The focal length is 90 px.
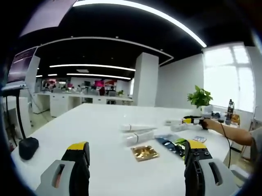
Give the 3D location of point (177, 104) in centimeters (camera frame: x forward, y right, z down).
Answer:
(274.9, 148.0, 7.1)

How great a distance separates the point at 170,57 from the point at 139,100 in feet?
6.883

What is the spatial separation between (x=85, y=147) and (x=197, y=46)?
10.097 ft

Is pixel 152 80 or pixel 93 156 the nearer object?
pixel 93 156

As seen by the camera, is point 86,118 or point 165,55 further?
point 165,55

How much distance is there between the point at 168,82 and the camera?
10.625 ft

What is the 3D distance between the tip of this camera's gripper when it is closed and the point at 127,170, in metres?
0.096

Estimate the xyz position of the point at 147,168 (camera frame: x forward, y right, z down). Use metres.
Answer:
(0.149, 0.028, 0.146)

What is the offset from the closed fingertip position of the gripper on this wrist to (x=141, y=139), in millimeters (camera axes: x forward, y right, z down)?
(141, 22, 71)

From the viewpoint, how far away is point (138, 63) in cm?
318.9

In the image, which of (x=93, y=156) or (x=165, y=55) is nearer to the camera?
(x=93, y=156)

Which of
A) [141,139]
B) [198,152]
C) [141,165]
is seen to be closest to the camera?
[198,152]

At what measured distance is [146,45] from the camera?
2414 mm

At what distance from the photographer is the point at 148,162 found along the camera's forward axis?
17.1 centimetres

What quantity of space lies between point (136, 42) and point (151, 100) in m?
2.181

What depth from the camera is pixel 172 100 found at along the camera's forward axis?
298.3 centimetres

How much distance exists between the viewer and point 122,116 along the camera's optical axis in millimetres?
568

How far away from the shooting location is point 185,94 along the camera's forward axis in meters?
2.447

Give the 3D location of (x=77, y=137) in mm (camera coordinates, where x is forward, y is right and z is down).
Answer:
(226, -194, 118)

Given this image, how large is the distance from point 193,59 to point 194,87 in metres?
0.956

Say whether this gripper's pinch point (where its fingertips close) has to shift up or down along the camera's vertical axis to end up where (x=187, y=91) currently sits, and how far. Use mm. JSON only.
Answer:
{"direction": "up", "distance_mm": 401}

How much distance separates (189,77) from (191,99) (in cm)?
176.1

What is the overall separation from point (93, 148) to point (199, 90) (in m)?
1.156

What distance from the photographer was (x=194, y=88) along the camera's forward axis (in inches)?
84.83

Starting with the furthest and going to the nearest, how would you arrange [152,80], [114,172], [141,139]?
[152,80] > [141,139] > [114,172]

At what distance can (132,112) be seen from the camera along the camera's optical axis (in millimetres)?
743

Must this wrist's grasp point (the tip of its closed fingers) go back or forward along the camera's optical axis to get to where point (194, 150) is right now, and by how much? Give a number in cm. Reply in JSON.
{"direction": "back", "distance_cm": 5.7}
